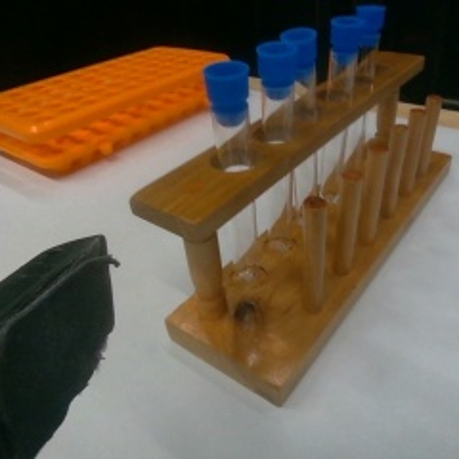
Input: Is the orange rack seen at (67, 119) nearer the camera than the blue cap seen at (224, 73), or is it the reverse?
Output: blue cap
